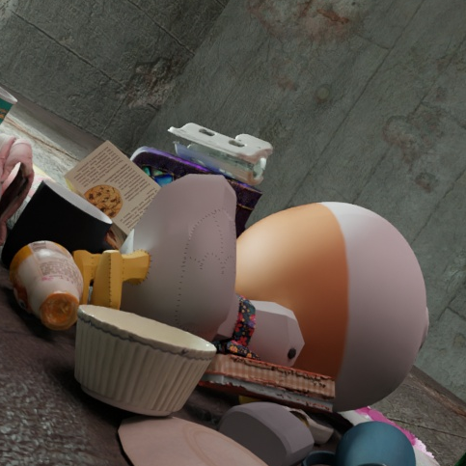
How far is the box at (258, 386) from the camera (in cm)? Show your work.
Opposite edges: (206, 369), (334, 397)
Physical span ~ 13.1 cm
Span in the image = sqrt((334 - 206)**2 + (397 - 369)**2) = 131 px
Focal length ~ 890 px
Distance = focal length * physical span / span in the image = 890 * 13.1 / 131 = 89.0 cm
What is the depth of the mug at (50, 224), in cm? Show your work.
Opposite edges: (11, 226), (111, 225)
Physical span ~ 10.5 cm
Span in the image = sqrt((111 - 11)**2 + (226 - 225)**2) = 100 px
Distance = focal length * physical span / span in the image = 890 * 10.5 / 100 = 93.5 cm
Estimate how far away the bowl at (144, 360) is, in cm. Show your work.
Opposite edges: (77, 310), (215, 355)
Physical span ~ 11.6 cm
Span in the image = sqrt((215 - 77)**2 + (355 - 310)**2) = 145 px
Distance = focal length * physical span / span in the image = 890 * 11.6 / 145 = 71.2 cm
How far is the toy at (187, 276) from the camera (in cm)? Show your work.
Opposite edges: (187, 174), (309, 408)
Physical span ~ 27.1 cm
Span in the image = sqrt((309 - 187)**2 + (408 - 174)**2) = 264 px
Distance = focal length * physical span / span in the image = 890 * 27.1 / 264 = 91.4 cm
